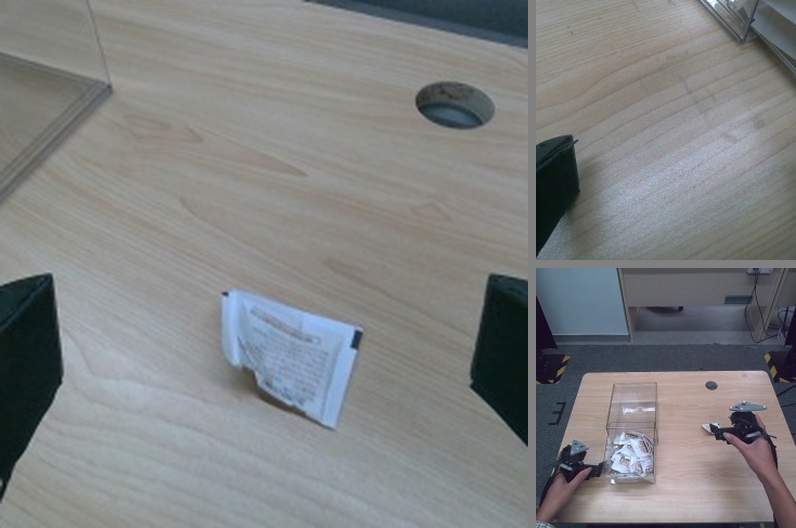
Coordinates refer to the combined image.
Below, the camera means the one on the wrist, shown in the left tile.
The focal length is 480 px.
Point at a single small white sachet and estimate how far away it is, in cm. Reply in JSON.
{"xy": [289, 355], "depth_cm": 21.4}
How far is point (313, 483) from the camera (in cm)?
19.0
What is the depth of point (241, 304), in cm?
22.2
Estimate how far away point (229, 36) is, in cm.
37.5
